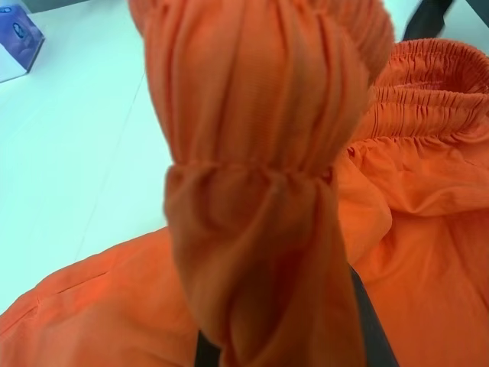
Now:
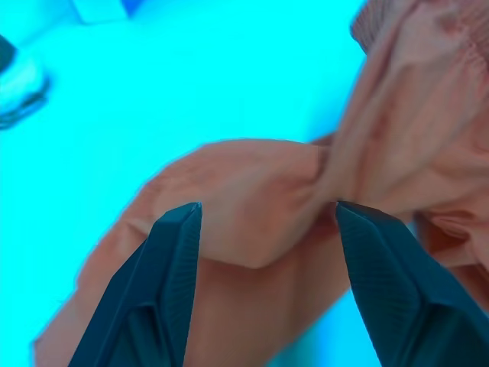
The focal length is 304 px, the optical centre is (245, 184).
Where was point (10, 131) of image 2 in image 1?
out of view
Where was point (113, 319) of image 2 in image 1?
on the gripper
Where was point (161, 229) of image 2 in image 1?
on the gripper
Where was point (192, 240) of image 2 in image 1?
on the gripper
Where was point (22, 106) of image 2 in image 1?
out of view
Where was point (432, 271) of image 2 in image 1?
on the gripper
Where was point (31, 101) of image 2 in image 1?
out of view
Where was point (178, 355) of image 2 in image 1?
on the gripper
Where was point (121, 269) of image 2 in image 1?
on the gripper
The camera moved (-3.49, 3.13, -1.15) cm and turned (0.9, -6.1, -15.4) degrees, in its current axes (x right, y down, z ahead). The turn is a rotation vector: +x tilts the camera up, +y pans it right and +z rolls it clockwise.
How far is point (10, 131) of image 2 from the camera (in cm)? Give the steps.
Same point in image 1: out of view, so can't triangulate
Depth by eye ≈ 34.7 cm
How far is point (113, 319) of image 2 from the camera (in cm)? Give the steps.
Same point in image 1: it moves with the camera, so can't triangulate
Depth by eye ≈ 5.8 cm
